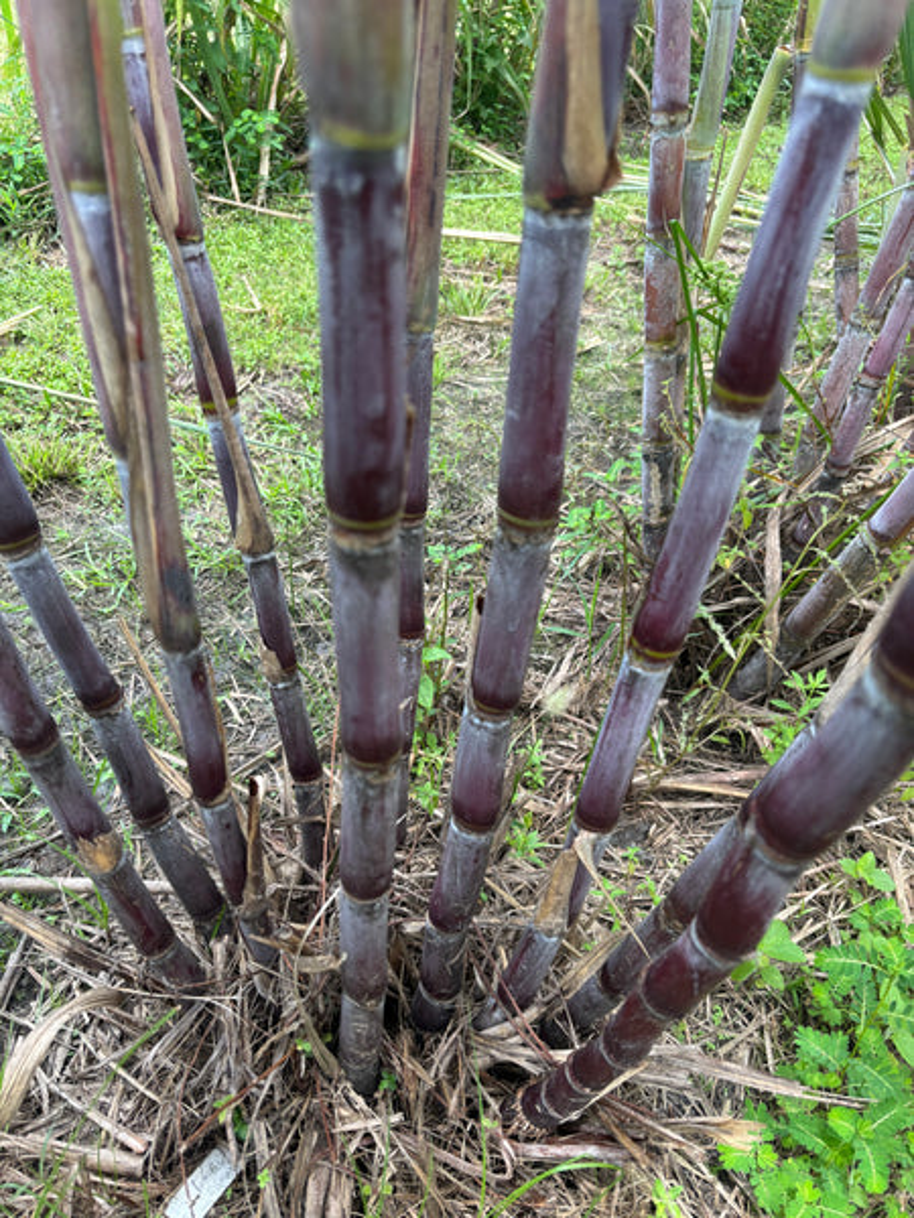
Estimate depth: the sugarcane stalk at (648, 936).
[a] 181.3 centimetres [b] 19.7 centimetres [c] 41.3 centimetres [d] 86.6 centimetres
[d] 86.6 centimetres
